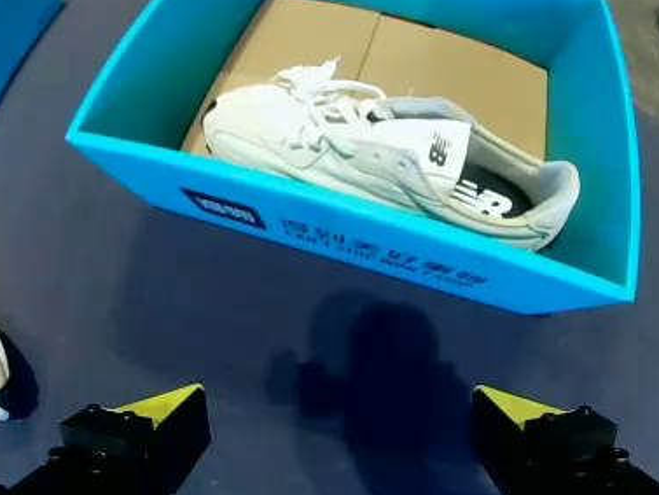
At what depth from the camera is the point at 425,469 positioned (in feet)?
0.889

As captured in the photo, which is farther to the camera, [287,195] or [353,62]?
[353,62]

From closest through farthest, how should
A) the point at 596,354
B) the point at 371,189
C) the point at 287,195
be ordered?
the point at 287,195 → the point at 371,189 → the point at 596,354

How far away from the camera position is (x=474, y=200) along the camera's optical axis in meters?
0.273

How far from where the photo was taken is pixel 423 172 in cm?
20.1

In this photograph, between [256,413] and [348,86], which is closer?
[348,86]

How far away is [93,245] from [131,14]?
1.106 ft

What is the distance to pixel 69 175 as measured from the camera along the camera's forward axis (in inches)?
13.22

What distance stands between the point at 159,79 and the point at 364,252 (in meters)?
0.220

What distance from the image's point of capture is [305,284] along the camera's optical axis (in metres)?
0.307

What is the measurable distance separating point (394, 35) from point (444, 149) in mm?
228

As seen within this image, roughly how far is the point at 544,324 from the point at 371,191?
0.697 ft

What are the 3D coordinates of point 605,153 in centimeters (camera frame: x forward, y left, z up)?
(21.7, -21.0, 7.5)

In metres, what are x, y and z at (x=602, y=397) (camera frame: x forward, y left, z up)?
(0.278, -0.279, -0.153)

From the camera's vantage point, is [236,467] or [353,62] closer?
[236,467]

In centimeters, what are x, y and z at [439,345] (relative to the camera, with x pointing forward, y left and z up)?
(29.5, -9.3, -8.3)

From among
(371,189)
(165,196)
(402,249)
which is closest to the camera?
(402,249)

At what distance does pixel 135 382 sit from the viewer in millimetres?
290

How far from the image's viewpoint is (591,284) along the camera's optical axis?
0.167m

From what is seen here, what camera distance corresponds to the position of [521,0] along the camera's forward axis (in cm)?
27.5

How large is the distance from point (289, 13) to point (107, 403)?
0.460m

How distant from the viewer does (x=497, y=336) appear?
295 millimetres

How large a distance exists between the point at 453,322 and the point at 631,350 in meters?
0.224
